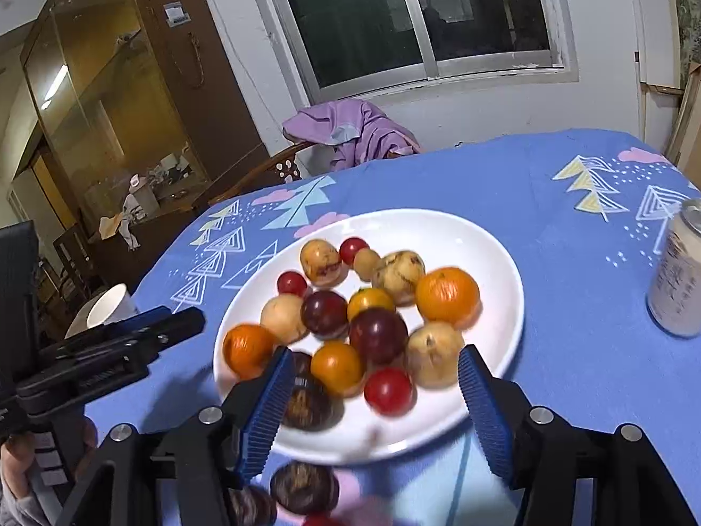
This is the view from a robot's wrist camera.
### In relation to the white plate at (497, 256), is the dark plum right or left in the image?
left

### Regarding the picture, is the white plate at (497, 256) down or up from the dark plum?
up

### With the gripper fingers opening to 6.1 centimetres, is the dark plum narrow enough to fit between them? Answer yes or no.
yes

